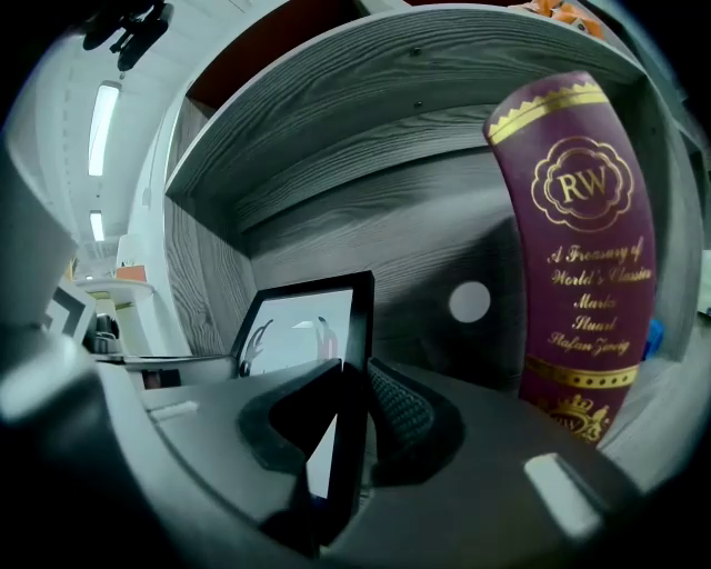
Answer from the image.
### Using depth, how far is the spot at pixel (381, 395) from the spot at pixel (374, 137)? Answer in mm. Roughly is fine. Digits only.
236

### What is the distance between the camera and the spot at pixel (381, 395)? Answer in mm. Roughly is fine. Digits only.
88

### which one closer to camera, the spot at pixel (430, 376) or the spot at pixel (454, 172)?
spot at pixel (430, 376)

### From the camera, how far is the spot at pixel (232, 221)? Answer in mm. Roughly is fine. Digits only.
234

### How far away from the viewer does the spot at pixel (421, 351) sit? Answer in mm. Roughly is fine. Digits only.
193

